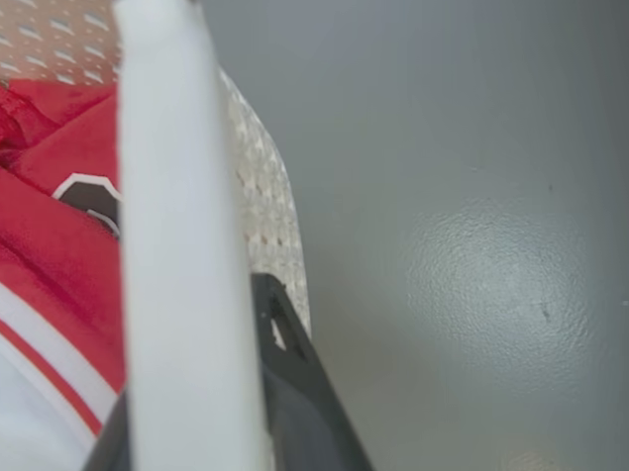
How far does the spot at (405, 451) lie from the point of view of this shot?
I'd say 25.6 cm.

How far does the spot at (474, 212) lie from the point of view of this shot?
I'd say 25.9 cm.

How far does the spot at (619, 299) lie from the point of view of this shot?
I'd say 24.6 cm.

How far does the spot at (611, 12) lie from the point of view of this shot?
I'd say 25.5 cm.

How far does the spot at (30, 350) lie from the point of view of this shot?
I'd say 13.3 cm.

